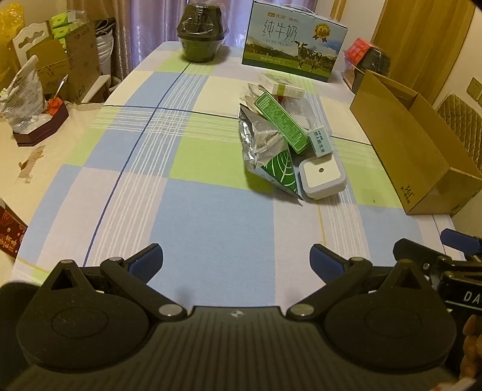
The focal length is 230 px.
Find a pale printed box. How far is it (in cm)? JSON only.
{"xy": [320, 141], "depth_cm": 29.2}
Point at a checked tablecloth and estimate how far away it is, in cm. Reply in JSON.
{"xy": [196, 180], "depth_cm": 30.7}
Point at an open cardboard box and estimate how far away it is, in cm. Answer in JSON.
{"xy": [416, 150], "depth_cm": 30.3}
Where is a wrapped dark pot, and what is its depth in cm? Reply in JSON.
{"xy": [200, 33], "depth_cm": 46.2}
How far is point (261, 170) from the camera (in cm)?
28.0
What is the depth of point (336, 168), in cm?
29.2
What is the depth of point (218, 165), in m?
0.333
